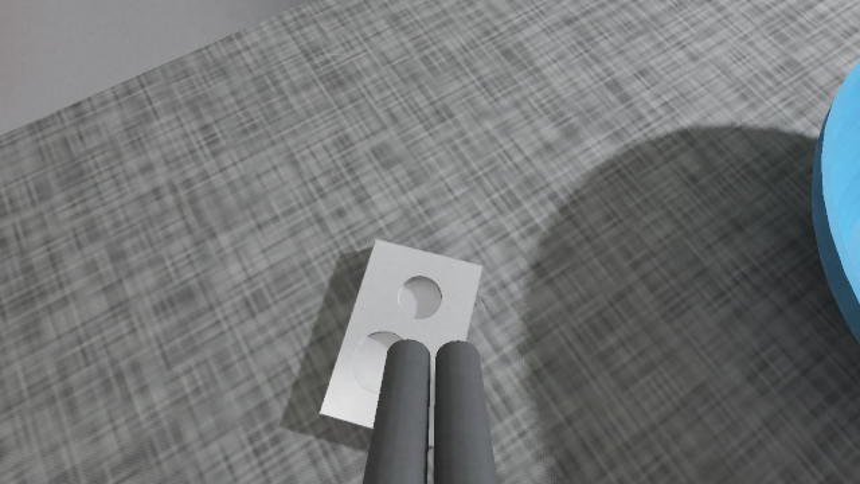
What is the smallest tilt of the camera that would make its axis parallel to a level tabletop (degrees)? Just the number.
71

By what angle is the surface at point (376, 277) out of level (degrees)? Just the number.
0

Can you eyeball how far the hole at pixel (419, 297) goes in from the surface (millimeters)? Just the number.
6

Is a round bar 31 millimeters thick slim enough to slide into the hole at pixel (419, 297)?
No

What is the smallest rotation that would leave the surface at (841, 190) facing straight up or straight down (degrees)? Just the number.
39

